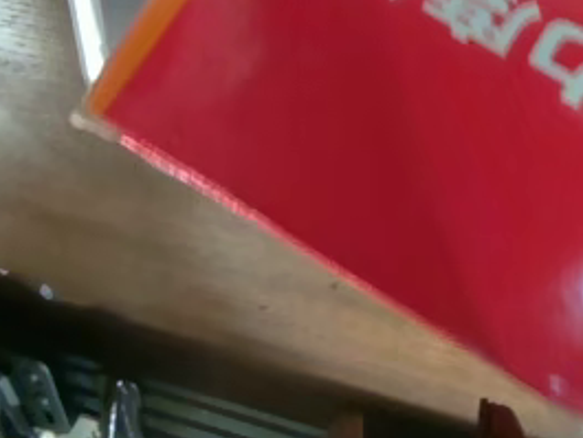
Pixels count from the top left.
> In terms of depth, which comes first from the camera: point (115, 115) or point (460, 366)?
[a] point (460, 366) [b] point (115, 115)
b
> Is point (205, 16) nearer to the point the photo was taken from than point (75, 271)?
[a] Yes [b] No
a
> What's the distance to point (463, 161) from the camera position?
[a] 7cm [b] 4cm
a
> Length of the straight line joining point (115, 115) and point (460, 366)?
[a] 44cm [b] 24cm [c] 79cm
b
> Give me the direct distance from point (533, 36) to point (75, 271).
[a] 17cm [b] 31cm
b
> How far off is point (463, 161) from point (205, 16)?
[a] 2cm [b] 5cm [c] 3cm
c
